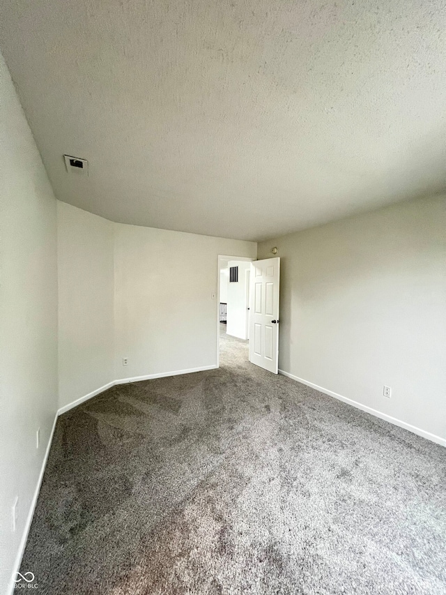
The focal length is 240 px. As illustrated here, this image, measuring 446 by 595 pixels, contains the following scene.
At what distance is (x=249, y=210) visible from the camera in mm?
2916

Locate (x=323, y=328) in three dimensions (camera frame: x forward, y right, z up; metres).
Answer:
(3.51, 1.49, -0.45)

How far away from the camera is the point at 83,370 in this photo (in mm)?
3080

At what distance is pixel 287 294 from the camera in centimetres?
416

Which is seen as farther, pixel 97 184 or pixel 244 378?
pixel 244 378

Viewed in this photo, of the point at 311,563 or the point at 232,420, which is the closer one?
the point at 311,563

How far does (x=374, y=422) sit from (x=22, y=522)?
3152 mm

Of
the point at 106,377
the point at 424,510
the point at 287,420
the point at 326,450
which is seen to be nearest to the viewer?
the point at 424,510

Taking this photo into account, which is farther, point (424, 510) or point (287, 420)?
point (287, 420)

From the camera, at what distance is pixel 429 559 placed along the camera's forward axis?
1310mm

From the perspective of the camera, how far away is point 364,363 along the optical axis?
2975mm

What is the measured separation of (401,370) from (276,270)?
2.24 metres

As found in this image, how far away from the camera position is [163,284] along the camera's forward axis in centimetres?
398

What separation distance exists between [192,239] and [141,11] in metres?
3.34

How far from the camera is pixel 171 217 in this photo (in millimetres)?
3242

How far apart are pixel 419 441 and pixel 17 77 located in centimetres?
404

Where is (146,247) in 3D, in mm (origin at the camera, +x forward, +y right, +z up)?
(3826, -1230, 797)

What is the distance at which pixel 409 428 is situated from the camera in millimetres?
2543

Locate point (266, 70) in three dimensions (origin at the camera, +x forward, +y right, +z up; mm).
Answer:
(1078, 198, 1028)

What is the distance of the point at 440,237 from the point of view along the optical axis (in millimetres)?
2348

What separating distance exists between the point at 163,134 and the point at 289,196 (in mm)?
1445

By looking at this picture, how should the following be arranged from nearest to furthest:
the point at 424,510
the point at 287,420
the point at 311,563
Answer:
the point at 311,563 → the point at 424,510 → the point at 287,420

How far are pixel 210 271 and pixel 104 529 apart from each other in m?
3.51
